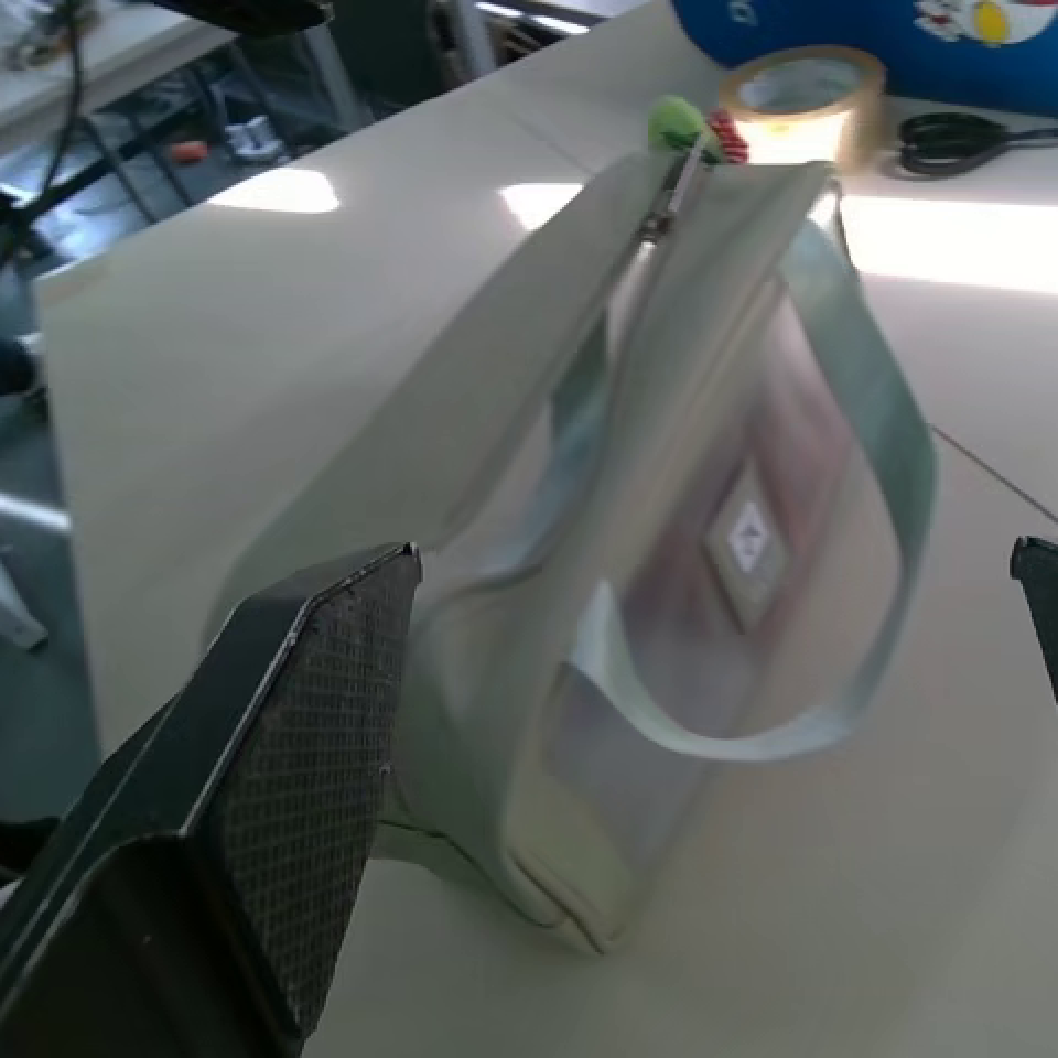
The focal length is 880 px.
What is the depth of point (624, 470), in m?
0.21
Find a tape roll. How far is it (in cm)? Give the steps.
Position in the image: (807, 104)
Endpoints: (721, 104), (881, 110)
Size in the image = √((881 − 721)² + (110 − 104)²) = 160 px
Physical size ≈ 9.3 cm
Distance from the camera = focal length × physical size ÷ size in the image = 880 × 9.3 ÷ 160 = 51.2 cm
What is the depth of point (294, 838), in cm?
6.7
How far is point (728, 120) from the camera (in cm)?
49.7
